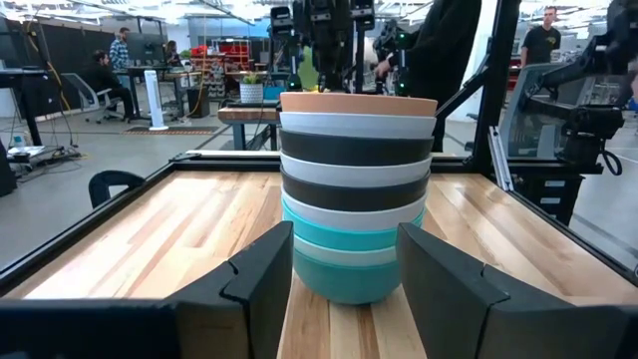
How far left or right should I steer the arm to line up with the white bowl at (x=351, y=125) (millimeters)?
12 millimeters to the right

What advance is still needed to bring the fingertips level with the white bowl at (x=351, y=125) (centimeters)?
14.4 centimeters

